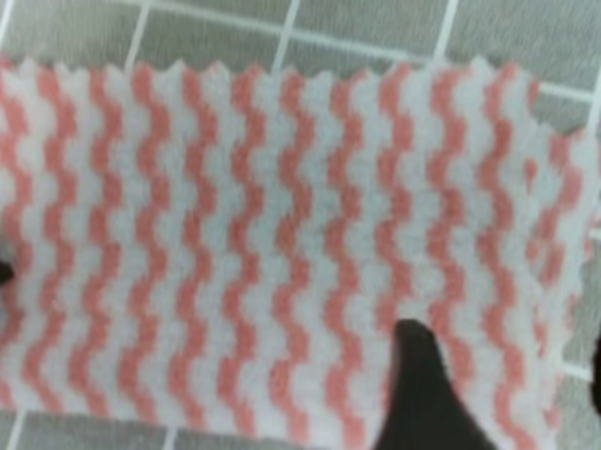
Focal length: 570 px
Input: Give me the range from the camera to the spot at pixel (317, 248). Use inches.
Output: Around 6.9 in
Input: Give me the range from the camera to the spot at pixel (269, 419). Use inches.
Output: Around 6.6 in
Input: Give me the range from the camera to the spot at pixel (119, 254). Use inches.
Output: Around 7.1 in
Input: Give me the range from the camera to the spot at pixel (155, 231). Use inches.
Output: Around 7.1 in
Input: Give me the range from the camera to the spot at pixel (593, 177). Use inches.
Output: Around 6.6 in
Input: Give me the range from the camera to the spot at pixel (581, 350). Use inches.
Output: Around 6.5 in
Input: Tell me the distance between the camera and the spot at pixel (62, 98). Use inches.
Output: Around 7.4 in
